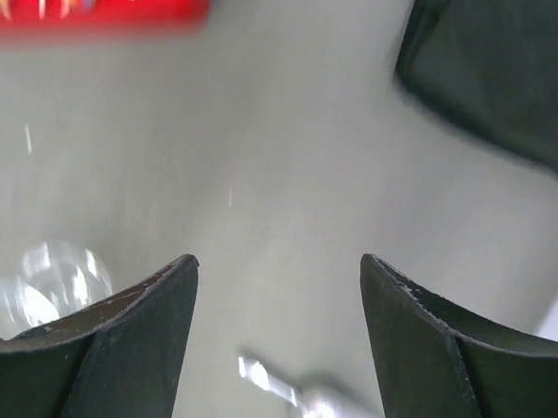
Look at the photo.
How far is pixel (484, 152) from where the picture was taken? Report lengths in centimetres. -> around 34.3cm
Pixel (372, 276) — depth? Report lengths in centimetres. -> around 12.5cm
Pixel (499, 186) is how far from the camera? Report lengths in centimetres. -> around 35.0cm
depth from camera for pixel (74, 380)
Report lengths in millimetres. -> around 61mm
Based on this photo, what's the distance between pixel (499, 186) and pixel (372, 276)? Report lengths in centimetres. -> around 29.0cm
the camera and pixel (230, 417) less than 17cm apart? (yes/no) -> no
